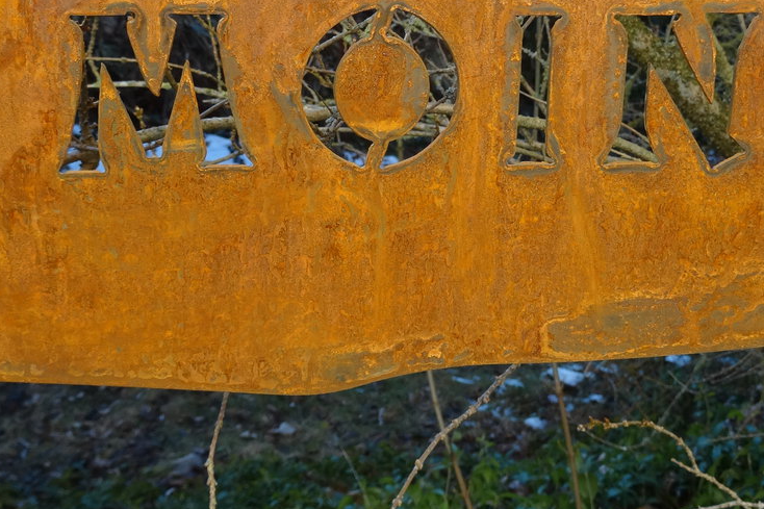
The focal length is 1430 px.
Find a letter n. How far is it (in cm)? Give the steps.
Position in the image: (677, 86)
Opposite edges: (660, 163), (691, 19)
Span in pixels = sqrt((691 - 660)**2 + (163 - 19)**2) = 147 px
Actual span ~ 4.6 cm
Distance from the camera = focal length * actual span / span in pixels = 1430 * 4.6 / 147 = 44.7 cm
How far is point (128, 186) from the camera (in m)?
0.315
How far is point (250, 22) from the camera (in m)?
0.310
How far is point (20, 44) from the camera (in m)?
0.306
